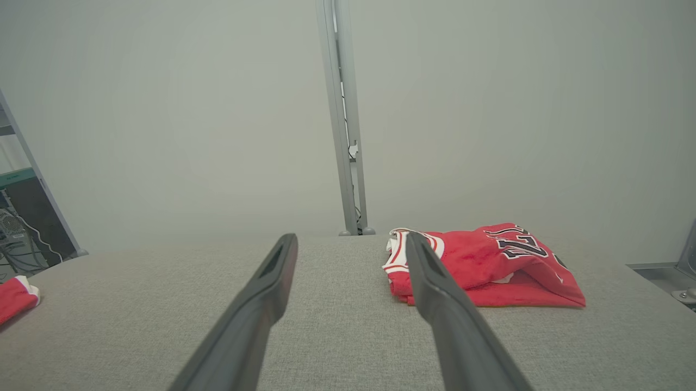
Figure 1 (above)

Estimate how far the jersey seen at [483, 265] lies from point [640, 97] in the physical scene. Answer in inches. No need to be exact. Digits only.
28
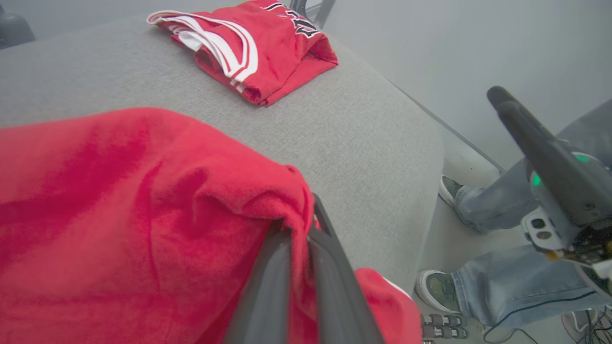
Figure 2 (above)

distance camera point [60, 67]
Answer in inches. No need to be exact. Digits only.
8
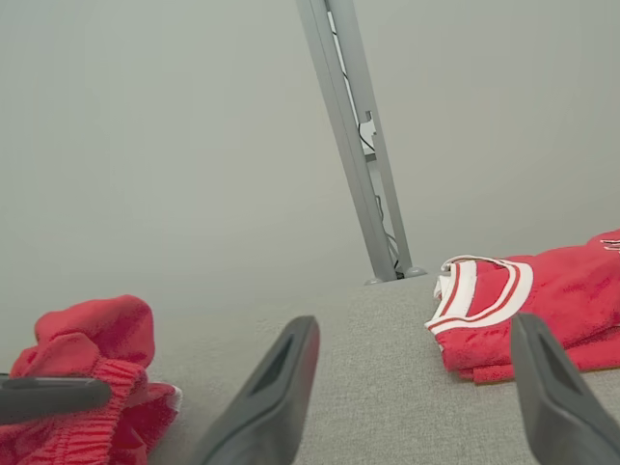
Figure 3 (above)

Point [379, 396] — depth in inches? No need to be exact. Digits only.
11
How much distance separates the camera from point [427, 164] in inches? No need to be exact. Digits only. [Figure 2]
14
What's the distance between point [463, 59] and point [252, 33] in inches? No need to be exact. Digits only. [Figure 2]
34
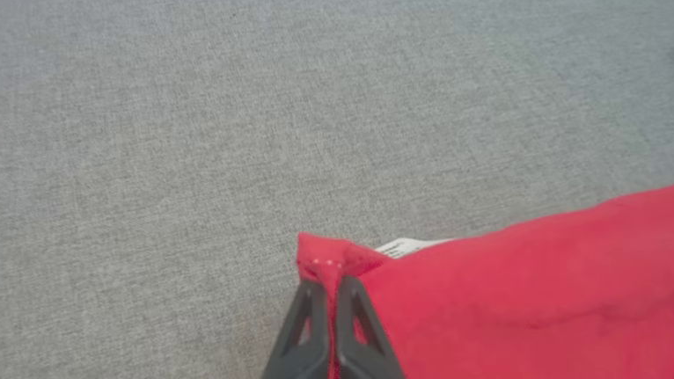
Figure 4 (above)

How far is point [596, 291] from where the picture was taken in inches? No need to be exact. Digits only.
6
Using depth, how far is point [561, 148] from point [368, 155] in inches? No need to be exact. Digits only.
3
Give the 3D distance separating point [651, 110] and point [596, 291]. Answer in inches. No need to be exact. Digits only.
5
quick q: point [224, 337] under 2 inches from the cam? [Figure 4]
no
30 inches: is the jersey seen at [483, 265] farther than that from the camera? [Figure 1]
no
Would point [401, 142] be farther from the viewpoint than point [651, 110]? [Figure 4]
no
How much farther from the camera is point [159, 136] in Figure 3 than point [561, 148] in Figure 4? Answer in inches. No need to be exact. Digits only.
23
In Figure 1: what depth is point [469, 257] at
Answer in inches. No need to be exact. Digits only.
12
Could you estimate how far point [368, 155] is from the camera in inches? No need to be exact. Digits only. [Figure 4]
7
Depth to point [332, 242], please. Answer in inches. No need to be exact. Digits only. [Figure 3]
31
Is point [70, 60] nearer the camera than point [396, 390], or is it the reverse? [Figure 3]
point [396, 390]
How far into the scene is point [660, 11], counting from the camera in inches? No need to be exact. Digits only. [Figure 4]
10
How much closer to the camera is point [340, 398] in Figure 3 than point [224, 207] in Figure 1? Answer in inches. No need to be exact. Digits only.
20
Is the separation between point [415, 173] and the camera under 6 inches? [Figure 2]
no
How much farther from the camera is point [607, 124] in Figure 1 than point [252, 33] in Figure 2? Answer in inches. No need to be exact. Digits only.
14
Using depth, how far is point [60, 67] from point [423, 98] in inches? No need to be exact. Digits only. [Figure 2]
41
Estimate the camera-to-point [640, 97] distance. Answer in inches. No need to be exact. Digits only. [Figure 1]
23
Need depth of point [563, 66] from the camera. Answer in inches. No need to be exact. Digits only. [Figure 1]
23
